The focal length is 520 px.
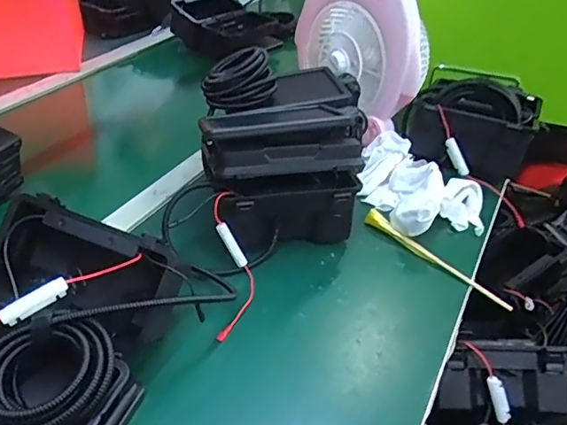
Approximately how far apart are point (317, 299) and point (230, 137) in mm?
203

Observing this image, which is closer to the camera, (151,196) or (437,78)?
(151,196)

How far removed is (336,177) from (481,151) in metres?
0.273

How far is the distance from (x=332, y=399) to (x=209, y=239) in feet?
0.720

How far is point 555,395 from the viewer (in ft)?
2.057

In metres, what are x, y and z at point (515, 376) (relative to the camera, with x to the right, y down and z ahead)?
(0.275, 0.195, 0.633)

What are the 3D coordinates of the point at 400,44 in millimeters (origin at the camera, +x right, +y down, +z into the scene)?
(168, -242, 757)

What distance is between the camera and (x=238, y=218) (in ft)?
1.921

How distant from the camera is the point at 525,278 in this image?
31.63 inches

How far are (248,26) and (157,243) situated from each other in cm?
92.9

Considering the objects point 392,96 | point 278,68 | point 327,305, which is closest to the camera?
point 327,305

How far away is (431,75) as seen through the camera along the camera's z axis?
0.942 m

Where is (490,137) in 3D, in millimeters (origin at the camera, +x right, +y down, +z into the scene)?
(287, -104, 739)

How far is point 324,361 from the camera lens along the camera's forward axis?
1.707 ft

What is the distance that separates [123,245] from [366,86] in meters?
0.527

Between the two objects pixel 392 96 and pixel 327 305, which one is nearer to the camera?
pixel 327 305

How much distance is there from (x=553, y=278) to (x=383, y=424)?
0.497 meters

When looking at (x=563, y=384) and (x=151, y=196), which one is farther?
(x=151, y=196)

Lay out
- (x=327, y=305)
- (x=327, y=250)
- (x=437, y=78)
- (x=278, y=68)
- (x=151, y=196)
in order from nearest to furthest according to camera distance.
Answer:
(x=327, y=305)
(x=327, y=250)
(x=151, y=196)
(x=437, y=78)
(x=278, y=68)

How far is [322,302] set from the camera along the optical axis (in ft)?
1.900

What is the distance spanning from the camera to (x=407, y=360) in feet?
1.733

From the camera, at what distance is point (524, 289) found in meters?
0.814

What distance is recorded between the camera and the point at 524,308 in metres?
0.792
